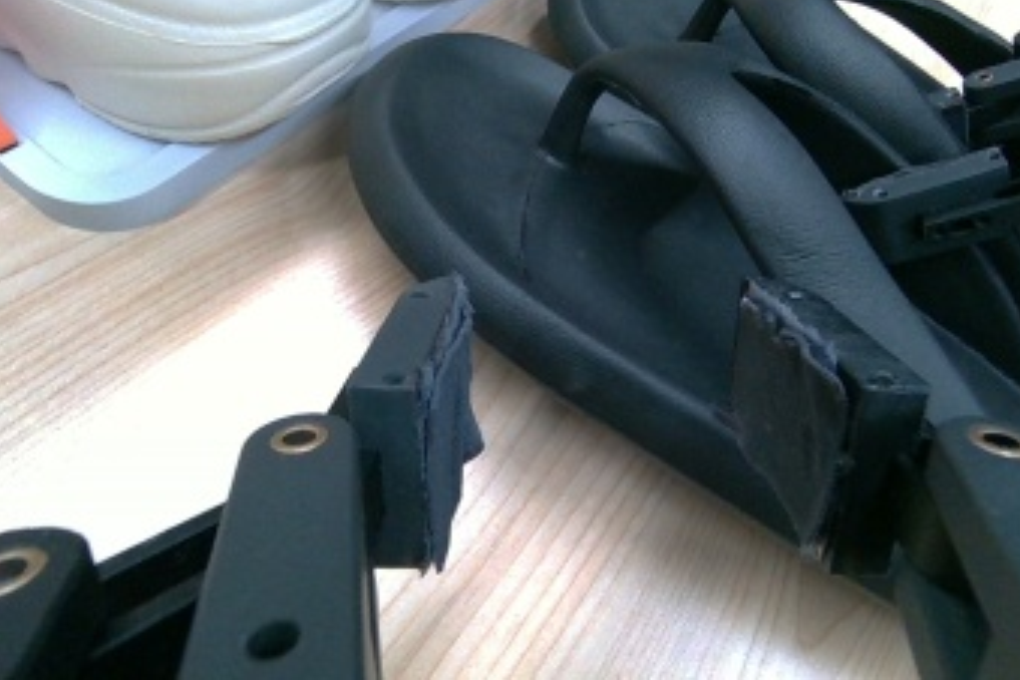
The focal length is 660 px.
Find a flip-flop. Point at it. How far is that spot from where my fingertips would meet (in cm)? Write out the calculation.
Where the fingertips would meet: pixel (597, 330), depth ≈ 11.2 cm
Flip-flop: pixel (603, 209), depth ≈ 19.9 cm
Ahead = object depth − fingertip depth = 19.9 − 11.2 = 8.7 cm
Right of the fingertips ≈ 1.0 cm
Down from the fingertips ≈ -3.5 cm
Total distance = √(ahead² + right² + down²) = √(8.7² + 1.0² + (-3.5)²) = 9.4 cm
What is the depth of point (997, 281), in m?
0.18
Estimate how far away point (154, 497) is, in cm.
14.6
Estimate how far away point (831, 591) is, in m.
0.18
